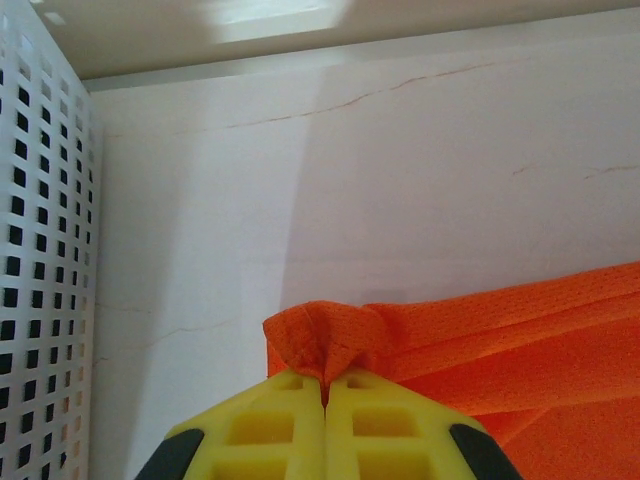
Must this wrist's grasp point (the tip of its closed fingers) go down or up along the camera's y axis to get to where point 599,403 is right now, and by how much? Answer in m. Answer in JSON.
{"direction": "down", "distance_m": 0.029}

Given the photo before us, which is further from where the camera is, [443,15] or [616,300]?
[443,15]

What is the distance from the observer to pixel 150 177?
212 mm

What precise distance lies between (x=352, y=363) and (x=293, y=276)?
10.6cm

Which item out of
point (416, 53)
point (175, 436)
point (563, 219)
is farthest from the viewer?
point (416, 53)

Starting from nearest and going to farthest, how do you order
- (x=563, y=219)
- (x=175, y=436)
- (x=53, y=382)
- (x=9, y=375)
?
(x=175, y=436) < (x=9, y=375) < (x=53, y=382) < (x=563, y=219)

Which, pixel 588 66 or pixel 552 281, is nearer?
pixel 552 281

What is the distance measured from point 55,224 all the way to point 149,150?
7.3cm

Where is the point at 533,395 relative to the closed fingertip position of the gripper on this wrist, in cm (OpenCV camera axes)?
(8.1, 2.6, 5.8)

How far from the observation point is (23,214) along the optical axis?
0.135 m

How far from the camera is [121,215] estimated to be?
21.1 cm

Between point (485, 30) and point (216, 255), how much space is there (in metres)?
0.185

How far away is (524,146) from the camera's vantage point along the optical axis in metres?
0.190

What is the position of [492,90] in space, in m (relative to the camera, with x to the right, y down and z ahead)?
(0.087, -0.075, 0.197)

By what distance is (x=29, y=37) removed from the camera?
14.4 centimetres

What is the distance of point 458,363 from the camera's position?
15.3 centimetres

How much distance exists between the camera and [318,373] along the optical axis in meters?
0.085

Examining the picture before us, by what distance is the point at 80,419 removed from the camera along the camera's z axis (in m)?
0.174

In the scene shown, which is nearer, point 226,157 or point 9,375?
point 9,375

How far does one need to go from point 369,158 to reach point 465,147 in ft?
0.156

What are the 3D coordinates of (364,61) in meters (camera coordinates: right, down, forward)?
(0.023, -0.095, 0.209)

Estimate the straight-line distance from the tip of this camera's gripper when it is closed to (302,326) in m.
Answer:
0.015

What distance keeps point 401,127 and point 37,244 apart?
167 millimetres

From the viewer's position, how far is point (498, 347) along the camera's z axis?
0.154 metres

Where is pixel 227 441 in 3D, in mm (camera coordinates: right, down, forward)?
(-14, 31, 61)

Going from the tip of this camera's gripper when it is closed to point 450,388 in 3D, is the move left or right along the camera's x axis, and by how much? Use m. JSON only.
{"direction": "right", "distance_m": 0.049}

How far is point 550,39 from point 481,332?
156mm
